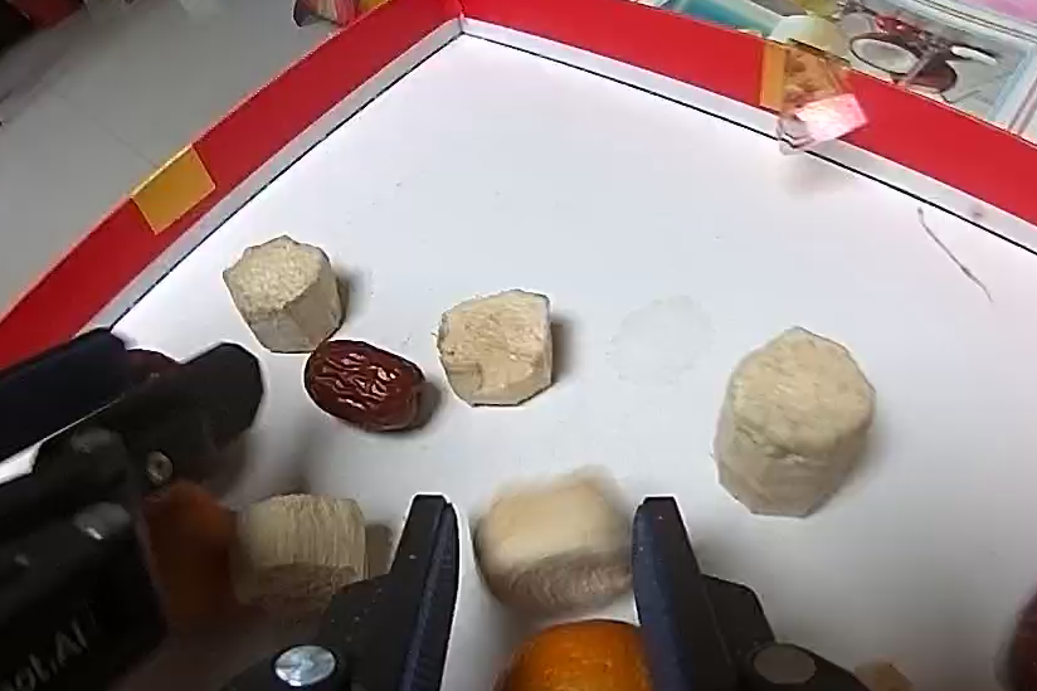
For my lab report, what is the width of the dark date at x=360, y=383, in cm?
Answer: 1.7 centimetres
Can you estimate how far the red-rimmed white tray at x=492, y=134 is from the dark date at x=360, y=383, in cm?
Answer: 10.3 centimetres
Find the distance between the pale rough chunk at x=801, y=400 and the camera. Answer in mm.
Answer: 127 millimetres
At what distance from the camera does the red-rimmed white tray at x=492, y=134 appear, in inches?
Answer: 9.1 inches
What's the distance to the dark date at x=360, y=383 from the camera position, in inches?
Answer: 6.2 inches
